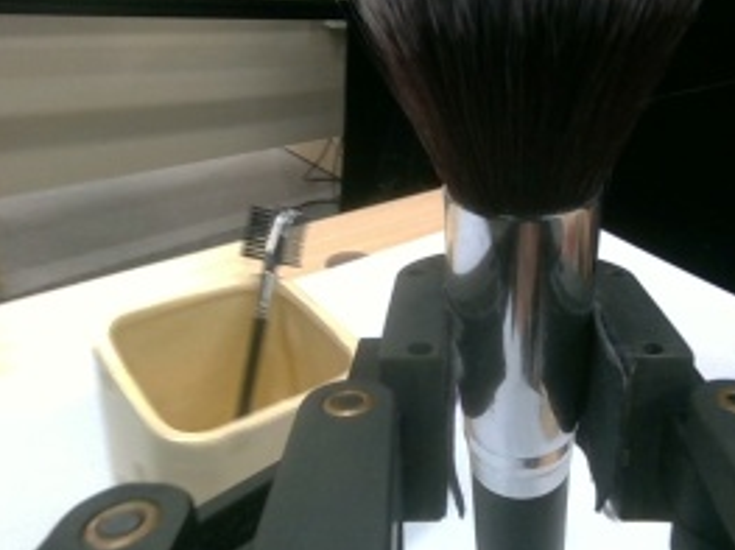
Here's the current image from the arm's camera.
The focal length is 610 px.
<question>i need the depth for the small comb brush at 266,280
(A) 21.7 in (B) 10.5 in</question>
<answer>B</answer>
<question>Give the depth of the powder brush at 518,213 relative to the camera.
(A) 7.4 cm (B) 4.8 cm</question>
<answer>A</answer>
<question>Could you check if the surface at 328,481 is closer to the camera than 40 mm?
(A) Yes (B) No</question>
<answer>B</answer>
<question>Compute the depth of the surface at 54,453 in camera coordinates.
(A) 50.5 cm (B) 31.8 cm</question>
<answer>B</answer>
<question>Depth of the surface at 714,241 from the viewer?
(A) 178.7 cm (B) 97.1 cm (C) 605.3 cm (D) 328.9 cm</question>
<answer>B</answer>
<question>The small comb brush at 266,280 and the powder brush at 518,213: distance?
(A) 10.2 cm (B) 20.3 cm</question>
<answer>B</answer>
